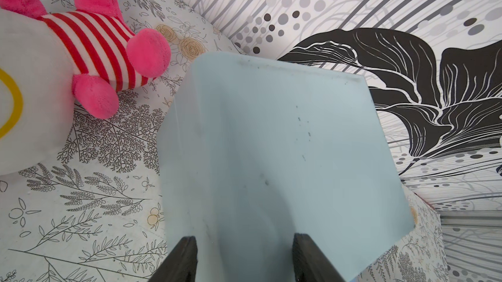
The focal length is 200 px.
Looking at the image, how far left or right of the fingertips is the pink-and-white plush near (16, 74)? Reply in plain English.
Roughly 0.151 meters to the left for the pink-and-white plush near (16, 74).
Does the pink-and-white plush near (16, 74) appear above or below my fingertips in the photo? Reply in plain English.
In the photo, the pink-and-white plush near (16, 74) is above the fingertips.
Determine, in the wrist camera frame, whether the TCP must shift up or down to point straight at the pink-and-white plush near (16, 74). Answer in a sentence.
I'd say up.
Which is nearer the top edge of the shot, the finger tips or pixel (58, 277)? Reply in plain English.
The finger tips are closer to the top edge than pixel (58, 277).
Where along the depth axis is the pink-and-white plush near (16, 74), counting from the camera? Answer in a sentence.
I'd estimate 0.133 meters.
